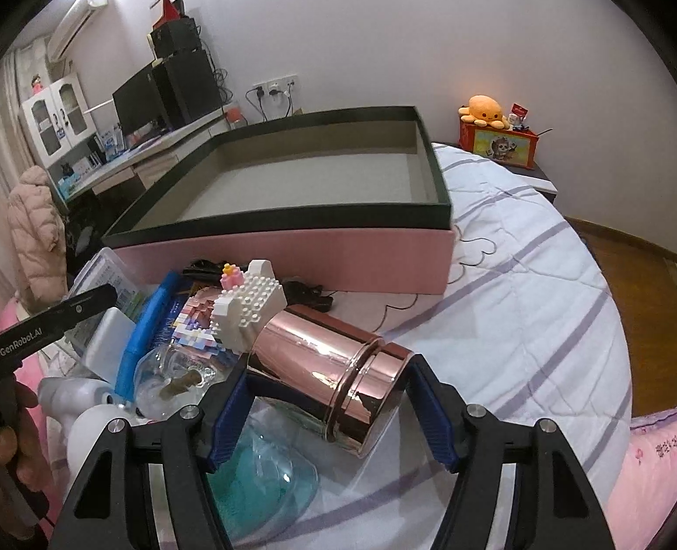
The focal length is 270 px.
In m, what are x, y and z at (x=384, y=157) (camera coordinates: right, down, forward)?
(0.053, -0.137, 0.290)

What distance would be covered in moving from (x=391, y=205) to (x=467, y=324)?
76 mm

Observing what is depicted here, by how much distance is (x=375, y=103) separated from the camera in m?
1.074

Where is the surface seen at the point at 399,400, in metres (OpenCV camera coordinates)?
(0.027, 0.054, 0.107)

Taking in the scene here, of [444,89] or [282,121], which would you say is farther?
[444,89]

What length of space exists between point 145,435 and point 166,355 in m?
0.084

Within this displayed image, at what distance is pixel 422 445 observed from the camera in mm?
96

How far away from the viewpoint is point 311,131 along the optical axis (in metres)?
0.312

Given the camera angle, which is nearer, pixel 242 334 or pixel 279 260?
pixel 242 334

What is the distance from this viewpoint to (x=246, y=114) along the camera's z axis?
3.967 feet

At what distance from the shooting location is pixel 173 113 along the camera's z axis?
2.990ft

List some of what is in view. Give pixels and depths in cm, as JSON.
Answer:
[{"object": "tilted rose-gold can", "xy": [331, 369], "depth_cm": 8.6}, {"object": "block toy", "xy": [248, 310], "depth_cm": 11.1}]

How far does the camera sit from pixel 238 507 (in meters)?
0.069

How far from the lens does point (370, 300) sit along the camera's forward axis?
0.158 m

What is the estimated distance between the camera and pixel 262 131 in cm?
32.0

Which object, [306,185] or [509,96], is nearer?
[306,185]

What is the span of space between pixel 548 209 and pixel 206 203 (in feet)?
1.212

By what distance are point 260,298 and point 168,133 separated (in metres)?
1.366
